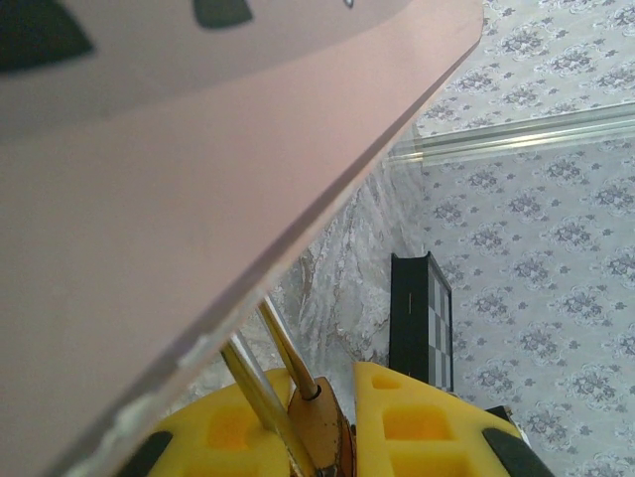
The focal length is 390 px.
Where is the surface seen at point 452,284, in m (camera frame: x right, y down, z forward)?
(0.226, 0.079, 0.674)

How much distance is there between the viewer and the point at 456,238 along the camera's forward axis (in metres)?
0.70

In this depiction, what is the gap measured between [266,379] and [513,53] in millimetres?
630

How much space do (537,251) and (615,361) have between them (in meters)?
0.19

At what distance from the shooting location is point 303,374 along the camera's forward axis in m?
0.08

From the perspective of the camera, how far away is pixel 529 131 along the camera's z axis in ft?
2.24

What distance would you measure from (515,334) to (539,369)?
5.8 centimetres

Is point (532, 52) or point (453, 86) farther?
point (453, 86)

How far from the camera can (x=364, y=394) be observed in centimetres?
7.4

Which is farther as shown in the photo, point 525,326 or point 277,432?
point 525,326

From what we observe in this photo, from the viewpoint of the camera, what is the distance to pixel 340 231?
304mm

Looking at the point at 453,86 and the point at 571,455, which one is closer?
the point at 571,455

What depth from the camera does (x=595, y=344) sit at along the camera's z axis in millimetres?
562

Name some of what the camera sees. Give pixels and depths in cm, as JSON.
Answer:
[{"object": "small brass padlock", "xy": [321, 427], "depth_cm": 7.9}]

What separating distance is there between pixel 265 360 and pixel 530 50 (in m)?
0.57

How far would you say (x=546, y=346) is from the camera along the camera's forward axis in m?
0.59

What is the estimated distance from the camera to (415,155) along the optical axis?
2.023 feet

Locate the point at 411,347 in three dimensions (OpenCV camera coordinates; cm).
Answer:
(9.0, 11.0, 39.5)
